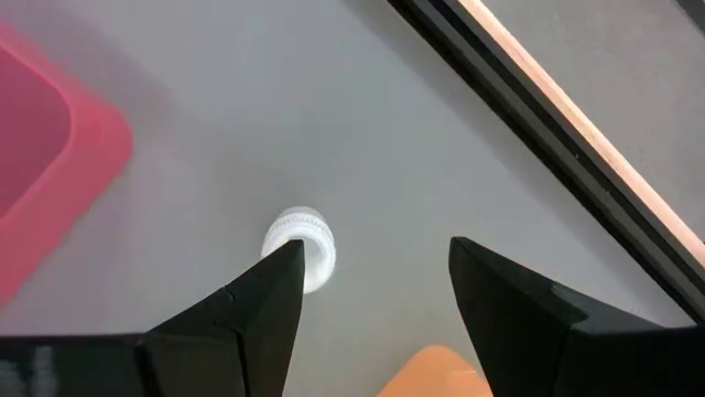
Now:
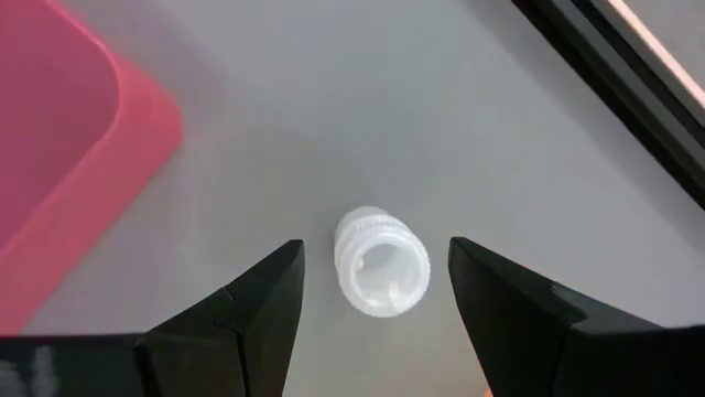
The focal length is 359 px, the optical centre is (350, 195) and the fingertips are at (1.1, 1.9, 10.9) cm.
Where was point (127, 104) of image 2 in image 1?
[78, 130]
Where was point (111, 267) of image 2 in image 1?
[70, 269]
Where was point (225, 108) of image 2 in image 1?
[169, 124]
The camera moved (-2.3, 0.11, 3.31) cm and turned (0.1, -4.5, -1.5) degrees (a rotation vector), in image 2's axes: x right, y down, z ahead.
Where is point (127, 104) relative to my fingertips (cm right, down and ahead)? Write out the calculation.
In image 1: (78, 130)
Lens distortion: small
With the camera's turn undone = (78, 130) rotated by (-0.1, 4.5, 1.5) degrees = (122, 128)
Parallax in y = 128 - 104 = 24 px
Pixels from centre = 128 - 195 = -67 px
Depth = (focal length · move down - pixels from centre · move ahead) / parallax = (359 · 0.11 - (-67) · 3.31) / 24 = (39.49 - (-221.77)) / 24 = 261.26 / 24 = 10.9 cm
Right of the camera = (x - centre x) · depth / focal length = (127 - 350) · 10.9 / 359 = -6.8 cm
Down from the camera = (y - centre y) · depth / focal length = (104 - 195) · 10.9 / 359 = -2.8 cm
Offset = (right, down, depth) - fingertips = (-6.8, -2.8, 10.9) - (1.1, 1.9, 10.9) = (-7.9, -4.7, 0.0) cm
Between the fingers? no
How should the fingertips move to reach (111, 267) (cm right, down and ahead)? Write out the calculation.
In image 1: (70, 269)
Lens distortion: small
With the camera's turn undone = (70, 269) rotated by (-0.1, 4.5, 1.5) degrees = (111, 259)
Parallax in y = 259 - 267 = -8 px, too small to triangulate
Depth ≈ 17.4 cm
Right of the camera = (x - centre x) · depth / focal length = (111 - 350) · 17.4 / 359 = -11.6 cm
Down from the camera = (y - centre y) · depth / focal length = (267 - 195) · 17.4 / 359 = 3.5 cm
Offset = (right, down, depth) - fingertips = (-11.6, 3.5, 17.4) - (1.1, 1.9, 10.9) = (-12.7, 1.6, 6.5) cm
Between the fingers? no
